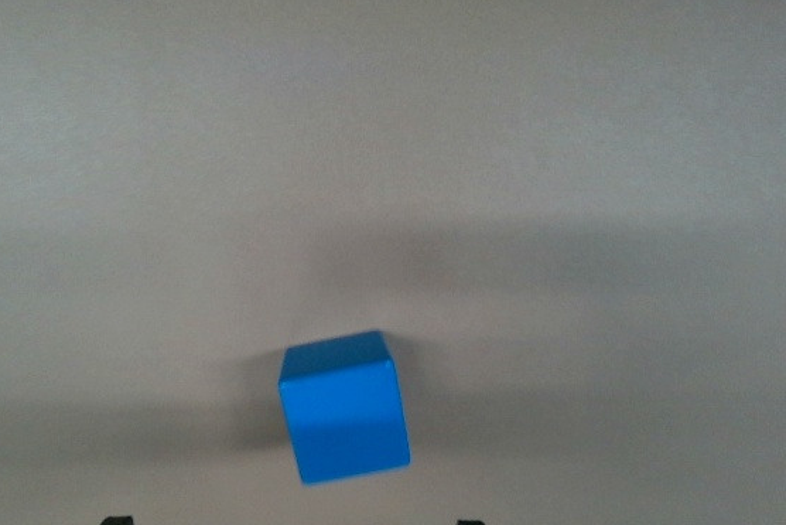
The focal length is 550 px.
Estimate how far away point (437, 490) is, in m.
0.294
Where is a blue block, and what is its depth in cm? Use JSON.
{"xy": [338, 385], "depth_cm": 22.8}
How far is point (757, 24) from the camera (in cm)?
24.0
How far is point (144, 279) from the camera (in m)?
0.259
